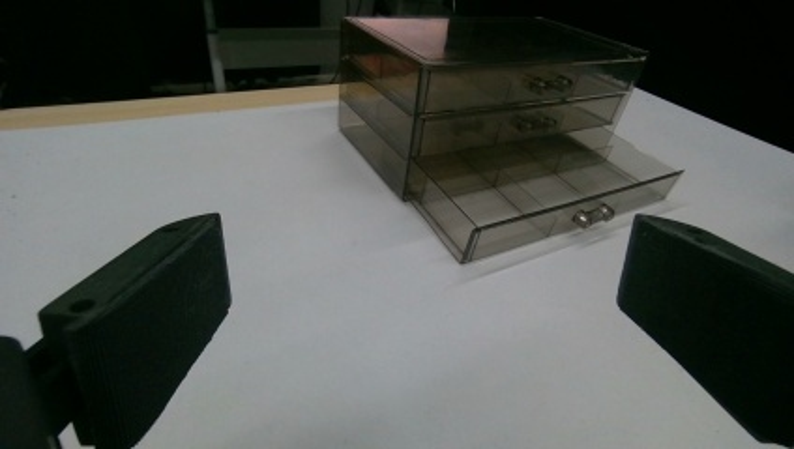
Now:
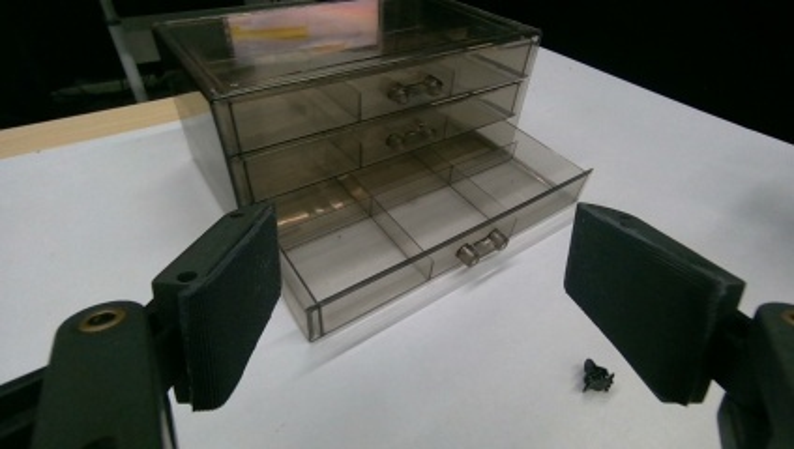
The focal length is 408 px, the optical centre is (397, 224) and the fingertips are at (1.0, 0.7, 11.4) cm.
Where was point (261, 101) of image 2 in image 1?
[448, 74]
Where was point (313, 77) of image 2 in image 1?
[485, 61]
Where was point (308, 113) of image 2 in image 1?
[473, 90]
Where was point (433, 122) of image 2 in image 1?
[553, 116]
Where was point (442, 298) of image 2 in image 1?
[561, 250]
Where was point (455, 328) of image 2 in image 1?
[574, 271]
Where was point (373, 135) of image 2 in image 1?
[509, 119]
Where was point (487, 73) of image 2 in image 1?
[599, 82]
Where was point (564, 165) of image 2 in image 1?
[656, 167]
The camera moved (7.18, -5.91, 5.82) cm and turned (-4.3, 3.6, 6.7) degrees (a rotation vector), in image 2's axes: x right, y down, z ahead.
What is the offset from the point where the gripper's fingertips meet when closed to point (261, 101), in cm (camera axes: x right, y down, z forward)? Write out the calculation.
In image 1: (448, 74)
Lens distortion: small
Without the rotation = (448, 74) rotated by (4.3, -3.6, -6.7) degrees = (403, 35)
Parallax in x = 403 - 261 = 142 px
Pixels from centre = 403 - 397 = 6 px
Depth = (focal length · move right - pixels from centre · move ahead) / parallax = (408 · 7.18 - 6 · 5.82) / 142 = (2929.44 - 34.92) / 142 = 2894.52 / 142 = 20.4 cm
Right of the camera = (x - centre x) · depth / focal length = (261 - 397) · 20.4 / 408 = -6.8 cm
Down from the camera = (y - centre y) · depth / focal length = (101 - 224) · 20.4 / 408 = -6.1 cm
Offset = (right, down, depth) - fingertips = (-6.8, -6.1, 20.4) - (1.0, 0.7, 11.4) = (-7.8, -6.8, 9.0) cm
Between the fingers? no
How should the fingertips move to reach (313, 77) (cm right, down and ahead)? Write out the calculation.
In image 1: (485, 61)
Lens distortion: small
Without the rotation = (485, 61) rotated by (4.3, -3.6, -6.7) degrees = (439, 18)
Parallax in x = 439 - 313 = 126 px
Pixels from centre = 439 - 397 = 42 px
Depth = (focal length · move right - pixels from centre · move ahead) / parallax = (408 · 7.18 - 42 · 5.82) / 126 = (2929.44 - 244.44) / 126 = 2685 / 126 = 21.3 cm
Right of the camera = (x - centre x) · depth / focal length = (313 - 397) · 21.3 / 408 = -4.4 cm
Down from the camera = (y - centre y) · depth / focal length = (77 - 224) · 21.3 / 408 = -7.7 cm
Offset = (right, down, depth) - fingertips = (-4.4, -7.7, 21.3) - (1.0, 0.7, 11.4) = (-5.4, -8.4, 9.9) cm
Between the fingers? no
